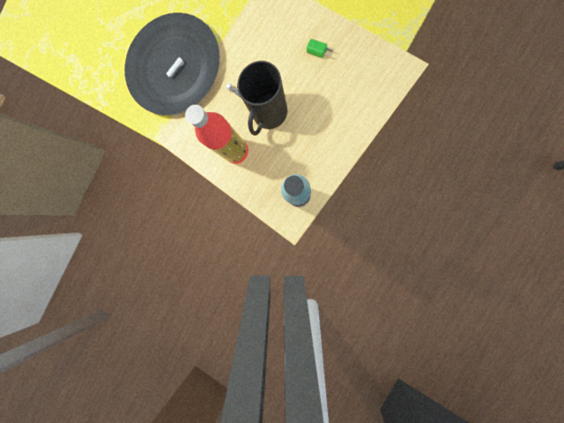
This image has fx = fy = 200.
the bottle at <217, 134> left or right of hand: left
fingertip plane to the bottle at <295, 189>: 7.7in
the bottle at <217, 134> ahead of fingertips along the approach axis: 10.7in
